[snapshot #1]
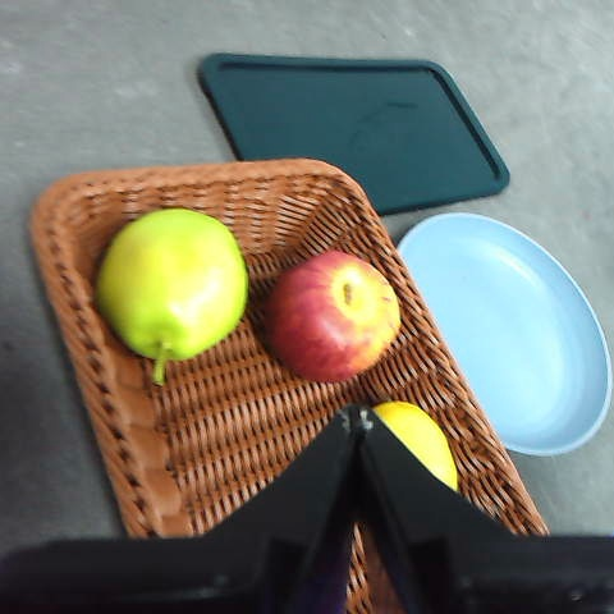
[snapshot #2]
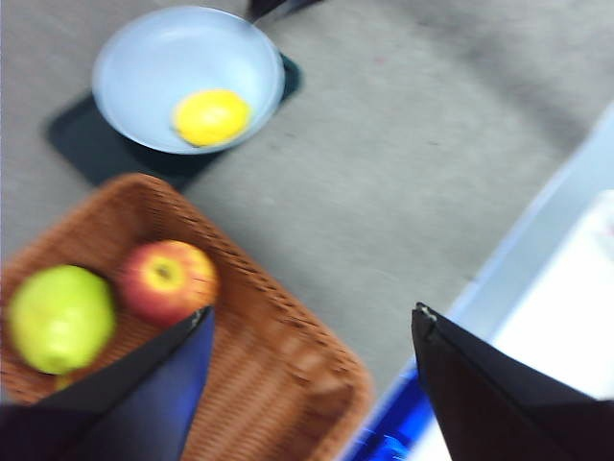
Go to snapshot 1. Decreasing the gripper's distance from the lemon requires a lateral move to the right.
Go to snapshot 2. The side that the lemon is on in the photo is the left.
